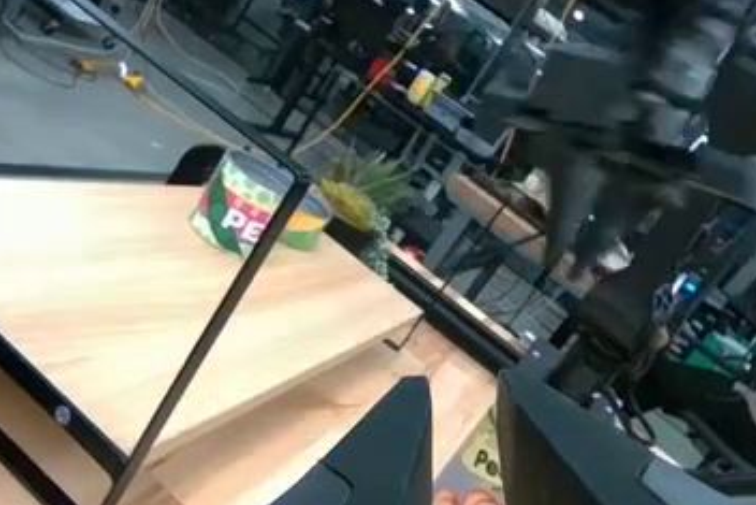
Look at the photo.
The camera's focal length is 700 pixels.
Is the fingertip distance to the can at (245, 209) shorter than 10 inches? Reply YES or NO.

NO

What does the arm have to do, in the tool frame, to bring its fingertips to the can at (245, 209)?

left by 4.7 inches, down by 2.5 inches, forward by 15.1 inches

